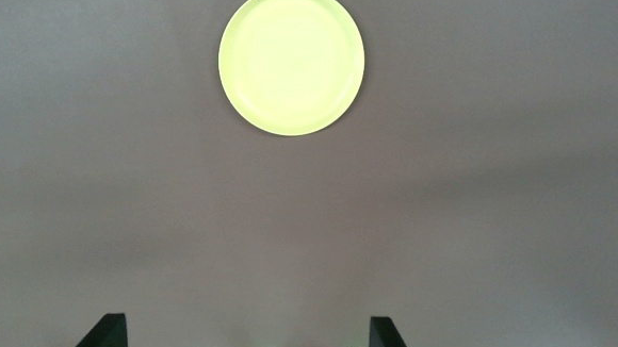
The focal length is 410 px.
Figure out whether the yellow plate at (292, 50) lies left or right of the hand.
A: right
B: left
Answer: A
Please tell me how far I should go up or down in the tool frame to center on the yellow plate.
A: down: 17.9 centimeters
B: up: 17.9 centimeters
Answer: B
